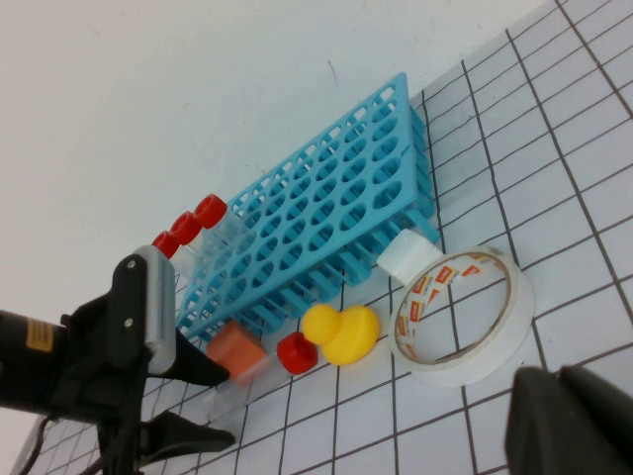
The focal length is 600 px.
How far from the camera would you say the tube at x=232, y=391 is in inches? Leave out the unit.
=> 19
How far from the camera would you say point x=409, y=170 is in inches? Leave out the unit.
=> 16
How far from the camera would you say point x=525, y=114 is in inches? Leave out the unit.
=> 18
How far from the camera would you say point x=588, y=270 is in inches? Leave out the unit.
=> 13
